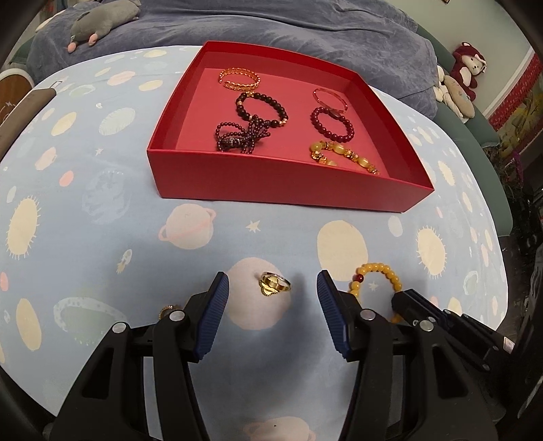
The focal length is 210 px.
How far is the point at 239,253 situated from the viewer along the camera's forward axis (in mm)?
138

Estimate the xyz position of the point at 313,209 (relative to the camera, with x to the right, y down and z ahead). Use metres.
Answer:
(0.035, -0.009, 0.172)

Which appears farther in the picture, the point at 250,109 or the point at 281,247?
the point at 250,109

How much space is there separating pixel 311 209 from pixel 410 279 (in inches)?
4.90

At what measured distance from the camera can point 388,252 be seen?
17.6 centimetres

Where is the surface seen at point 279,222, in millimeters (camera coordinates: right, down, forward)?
(6, 1, 157)

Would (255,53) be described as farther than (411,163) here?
Yes

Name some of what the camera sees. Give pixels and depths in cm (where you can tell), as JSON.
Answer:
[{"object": "gold hoop earring", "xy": [166, 309]}, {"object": "light-blue planet-print cloth", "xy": [102, 204], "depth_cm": 12.6}]

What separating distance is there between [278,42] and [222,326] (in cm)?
87.6

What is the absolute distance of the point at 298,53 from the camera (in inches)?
9.20

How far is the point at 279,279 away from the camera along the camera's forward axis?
0.135 metres

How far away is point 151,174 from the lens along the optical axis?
0.147 meters

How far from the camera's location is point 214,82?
0.729 ft

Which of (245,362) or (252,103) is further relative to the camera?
(252,103)

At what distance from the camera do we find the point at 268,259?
5.58 inches

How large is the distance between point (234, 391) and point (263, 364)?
0.027m

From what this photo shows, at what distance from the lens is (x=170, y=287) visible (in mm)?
117

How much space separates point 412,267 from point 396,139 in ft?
0.482
